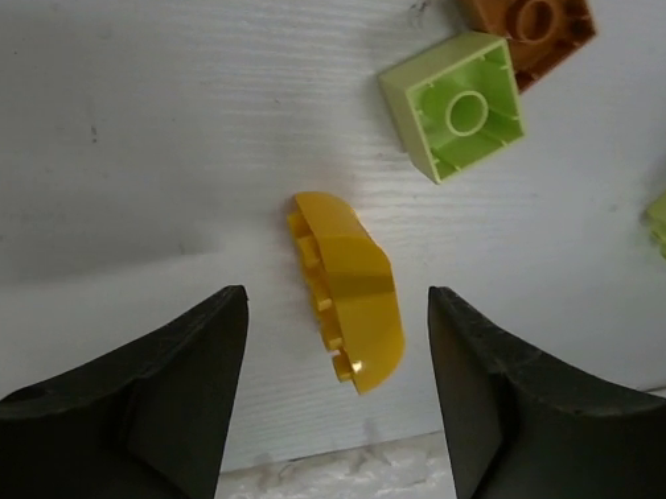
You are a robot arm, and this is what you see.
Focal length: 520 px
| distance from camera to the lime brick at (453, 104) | 15 cm |
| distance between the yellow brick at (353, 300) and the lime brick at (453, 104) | 6 cm |
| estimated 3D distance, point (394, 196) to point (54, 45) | 11 cm |
